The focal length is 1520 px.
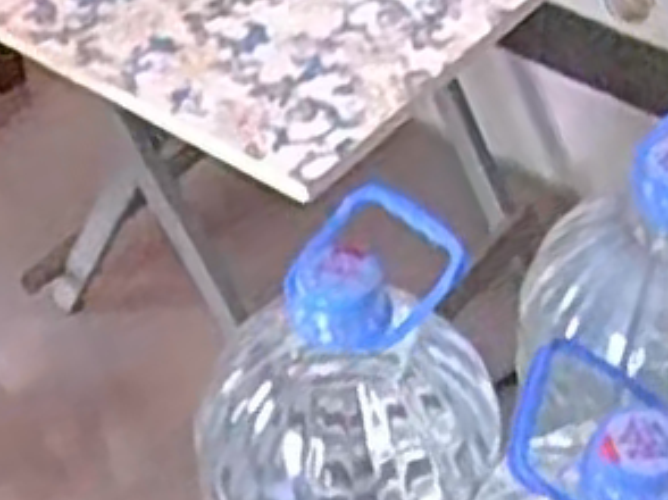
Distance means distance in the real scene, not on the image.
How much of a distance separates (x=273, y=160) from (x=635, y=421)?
284mm

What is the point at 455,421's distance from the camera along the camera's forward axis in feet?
3.510

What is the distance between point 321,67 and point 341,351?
0.645 feet

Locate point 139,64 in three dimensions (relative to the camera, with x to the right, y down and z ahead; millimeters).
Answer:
(-134, -129, 1055)

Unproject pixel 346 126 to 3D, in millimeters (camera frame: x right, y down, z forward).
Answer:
(8, -82, 1003)

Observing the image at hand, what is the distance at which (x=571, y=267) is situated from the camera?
1.152 metres

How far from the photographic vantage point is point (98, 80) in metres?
1.060

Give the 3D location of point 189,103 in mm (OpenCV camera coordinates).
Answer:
(-97, -99, 1028)

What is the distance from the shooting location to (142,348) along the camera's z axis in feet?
5.684

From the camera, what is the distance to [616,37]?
59.30 inches

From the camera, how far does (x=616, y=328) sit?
44.84 inches

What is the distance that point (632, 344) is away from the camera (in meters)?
1.134

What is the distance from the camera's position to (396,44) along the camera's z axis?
41.77 inches

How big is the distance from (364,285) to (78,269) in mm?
598

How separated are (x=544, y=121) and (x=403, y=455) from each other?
0.668 metres

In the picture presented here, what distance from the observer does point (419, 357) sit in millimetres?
1069
